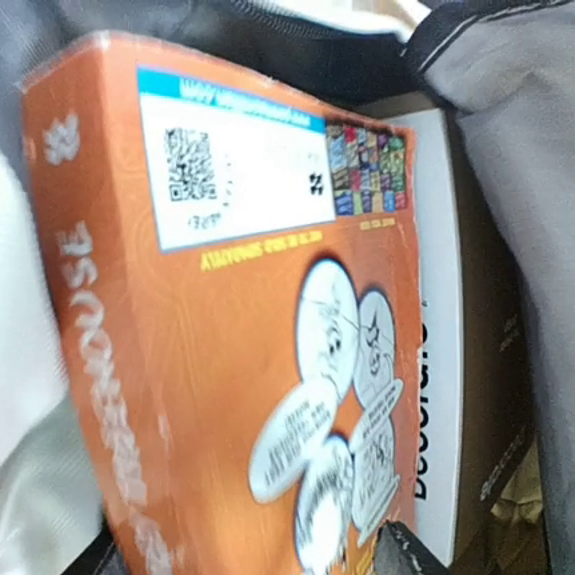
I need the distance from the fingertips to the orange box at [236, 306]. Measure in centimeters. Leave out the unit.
5.4
